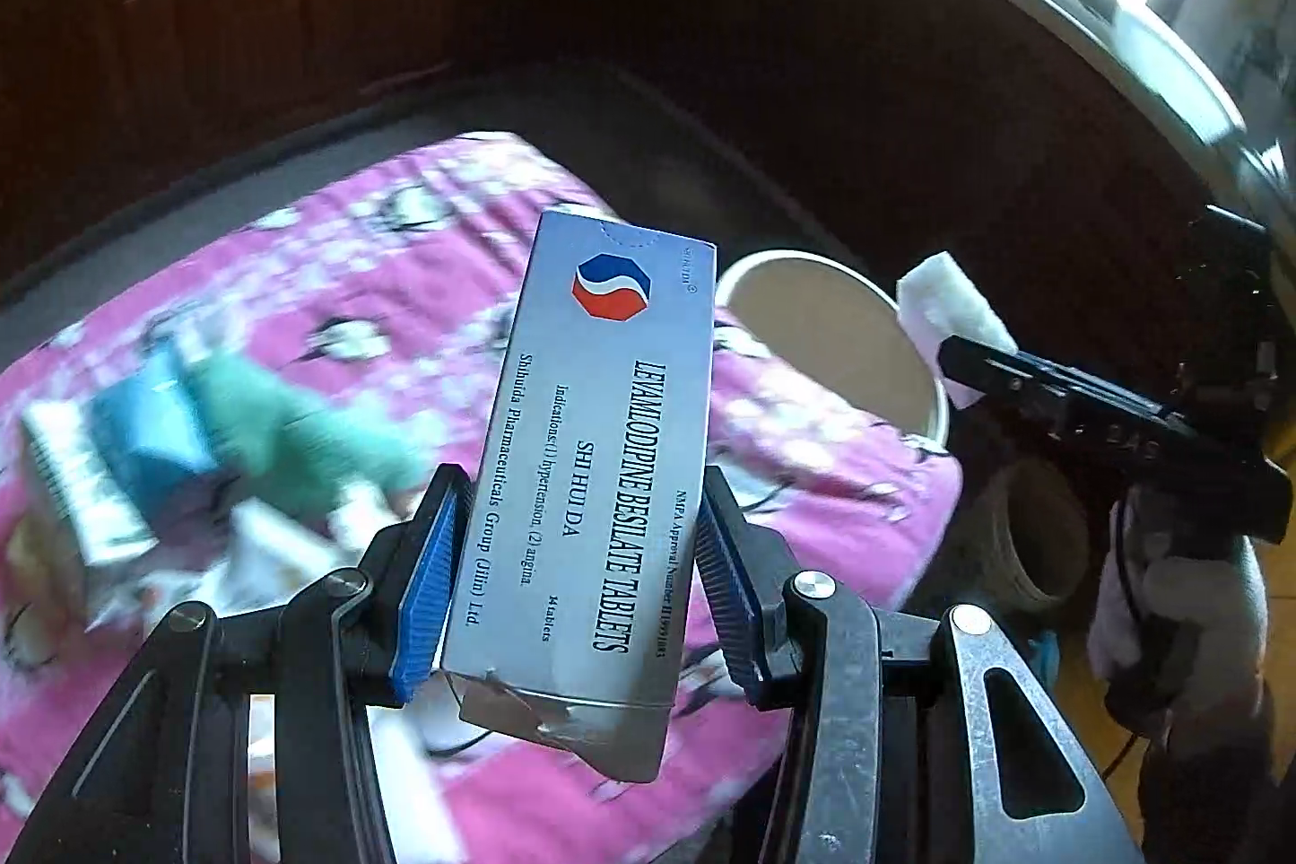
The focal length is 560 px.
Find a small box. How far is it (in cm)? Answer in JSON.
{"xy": [573, 582], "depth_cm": 9.8}
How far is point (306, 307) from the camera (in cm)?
32.2
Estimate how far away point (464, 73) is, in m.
1.30
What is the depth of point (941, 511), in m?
0.24
